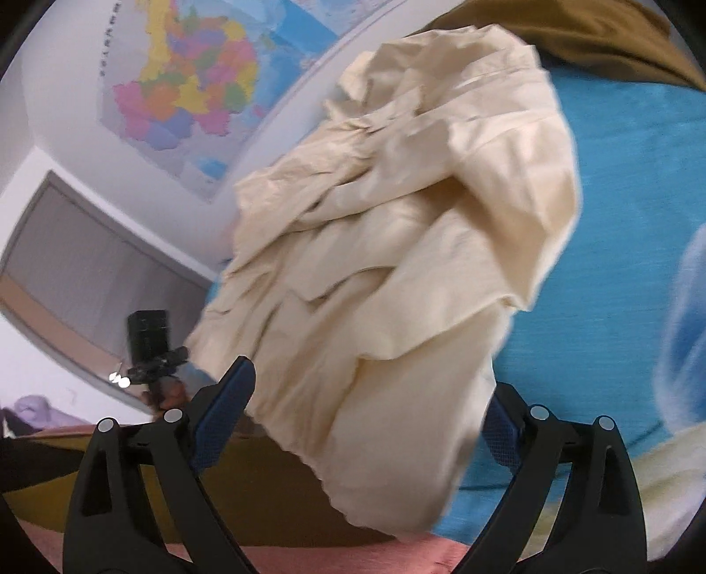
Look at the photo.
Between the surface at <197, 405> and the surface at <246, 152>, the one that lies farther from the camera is the surface at <246, 152>.
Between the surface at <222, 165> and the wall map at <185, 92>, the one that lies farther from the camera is the surface at <222, 165>.
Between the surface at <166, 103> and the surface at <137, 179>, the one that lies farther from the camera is the surface at <137, 179>.
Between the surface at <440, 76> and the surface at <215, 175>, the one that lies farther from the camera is the surface at <215, 175>.
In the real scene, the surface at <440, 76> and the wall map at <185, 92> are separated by 26.1 inches, point to point.
